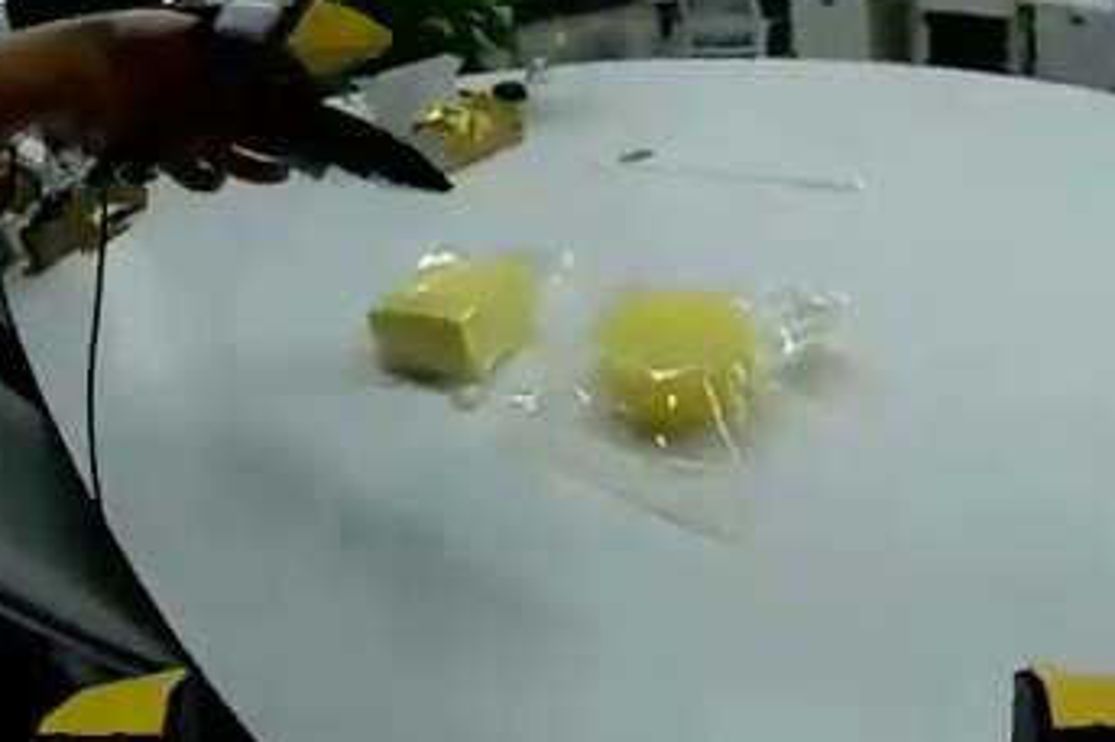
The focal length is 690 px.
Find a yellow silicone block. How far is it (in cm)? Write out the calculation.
Position in the image: (675, 348)
Edges: (601, 364), (753, 364)
Span in pixels = 753 - 601 = 152 px
True span ≈ 7.2 cm
Depth = focal length · true span / span in pixels = 690 · 7.2 / 152 = 32.7 cm
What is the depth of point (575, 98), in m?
1.054
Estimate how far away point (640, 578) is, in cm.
26.0
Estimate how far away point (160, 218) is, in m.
1.087
